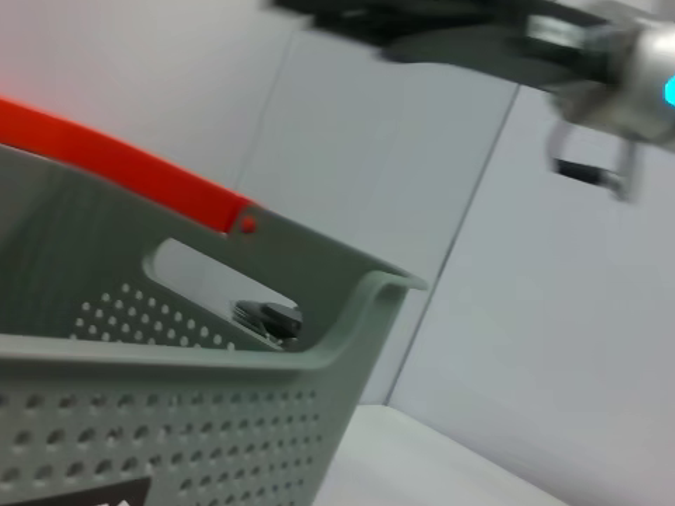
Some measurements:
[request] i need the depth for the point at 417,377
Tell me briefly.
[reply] It's about 97.3 centimeters away.
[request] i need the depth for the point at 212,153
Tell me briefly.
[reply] It's about 61.4 centimeters away.
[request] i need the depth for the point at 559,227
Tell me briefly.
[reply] It's about 91.5 centimeters away.
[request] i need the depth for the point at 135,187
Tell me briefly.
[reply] It's about 48.6 centimeters away.
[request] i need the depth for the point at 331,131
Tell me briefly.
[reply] It's about 71.6 centimeters away.
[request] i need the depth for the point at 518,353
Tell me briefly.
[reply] It's about 92.4 centimeters away.
